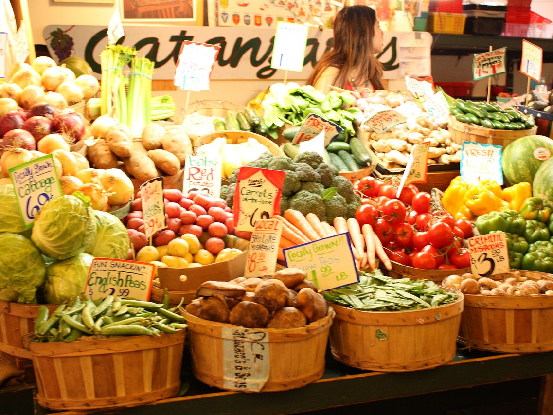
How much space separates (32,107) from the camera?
3328 mm

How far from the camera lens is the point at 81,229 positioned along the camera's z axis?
223 cm

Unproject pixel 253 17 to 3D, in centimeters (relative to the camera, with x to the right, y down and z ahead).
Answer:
(-26, -217, 627)

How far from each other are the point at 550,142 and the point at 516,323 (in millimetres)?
2193

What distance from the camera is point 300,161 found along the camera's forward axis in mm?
3373

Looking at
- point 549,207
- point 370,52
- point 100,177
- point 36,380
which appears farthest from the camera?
point 370,52

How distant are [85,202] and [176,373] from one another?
82 centimetres

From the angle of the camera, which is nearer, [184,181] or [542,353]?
[542,353]

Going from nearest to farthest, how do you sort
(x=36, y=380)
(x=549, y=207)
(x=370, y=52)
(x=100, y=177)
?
(x=36, y=380), (x=100, y=177), (x=549, y=207), (x=370, y=52)

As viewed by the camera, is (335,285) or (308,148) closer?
(335,285)

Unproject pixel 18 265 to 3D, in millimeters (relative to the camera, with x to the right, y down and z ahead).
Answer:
(-1020, 229, 2189)

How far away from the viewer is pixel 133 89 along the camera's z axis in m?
4.29

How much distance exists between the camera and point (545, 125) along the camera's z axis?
4.55 metres

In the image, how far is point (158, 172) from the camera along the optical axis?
138 inches

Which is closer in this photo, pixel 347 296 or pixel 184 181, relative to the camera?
pixel 347 296

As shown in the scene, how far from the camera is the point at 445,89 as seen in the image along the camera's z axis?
332 inches

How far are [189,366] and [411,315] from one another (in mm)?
956

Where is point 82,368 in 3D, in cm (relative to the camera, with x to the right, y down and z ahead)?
(-64, 53, 183)

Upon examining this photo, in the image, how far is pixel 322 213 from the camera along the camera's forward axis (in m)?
3.13

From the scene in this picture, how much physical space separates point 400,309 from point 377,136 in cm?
285

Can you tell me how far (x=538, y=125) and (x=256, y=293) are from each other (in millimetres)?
3645

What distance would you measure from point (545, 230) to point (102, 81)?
10.7ft

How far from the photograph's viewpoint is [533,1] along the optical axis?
929cm
